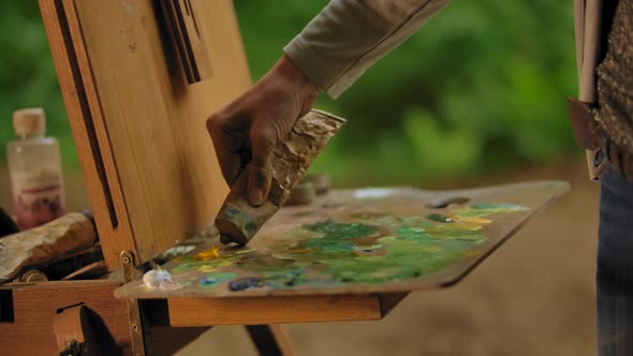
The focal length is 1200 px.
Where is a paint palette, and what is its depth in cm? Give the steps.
Pixel: (359, 242)
Opposite edges: (115, 294), (565, 188)
Apparent span = √((565 − 115)² + (294 − 188)²) = 462 px
Physical span ≈ 38.9 cm
Distance from the camera = focal length × physical span / apparent span = 1200 × 38.9 / 462 = 101.0 cm
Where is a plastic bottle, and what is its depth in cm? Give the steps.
Pixel: (34, 171)
Opposite edges: (28, 108), (40, 224)
Apparent span = √((40 − 28)² + (224 − 108)²) = 117 px
Physical span ≈ 11.4 cm
Distance from the camera = focal length × physical span / apparent span = 1200 × 11.4 / 117 = 116.9 cm
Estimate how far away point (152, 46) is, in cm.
106.6
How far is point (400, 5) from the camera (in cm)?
102.5
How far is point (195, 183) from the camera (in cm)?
110.3
